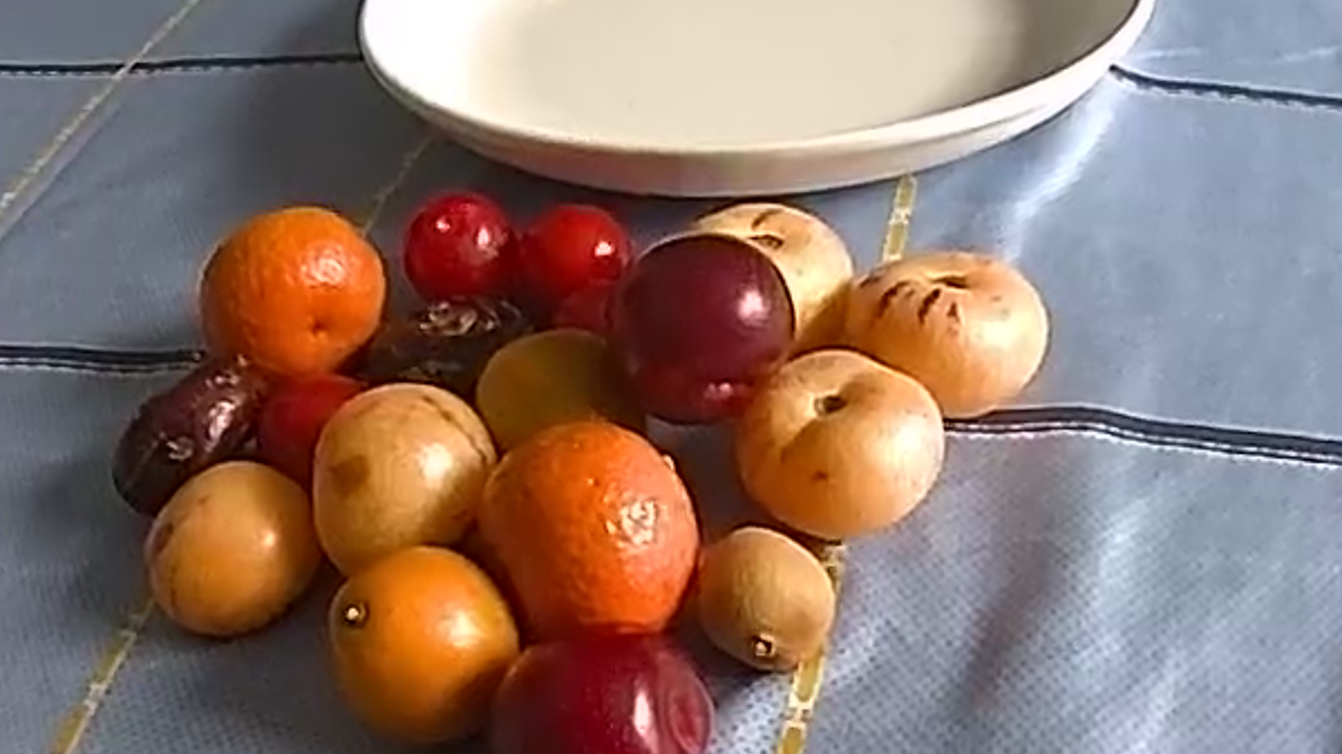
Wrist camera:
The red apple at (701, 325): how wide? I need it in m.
0.036 metres or so.

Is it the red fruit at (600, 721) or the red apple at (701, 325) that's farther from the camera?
The red apple is deeper.

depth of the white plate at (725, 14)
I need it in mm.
Looks like 455 millimetres.

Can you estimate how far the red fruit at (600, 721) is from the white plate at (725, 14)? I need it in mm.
Estimated: 306 millimetres.

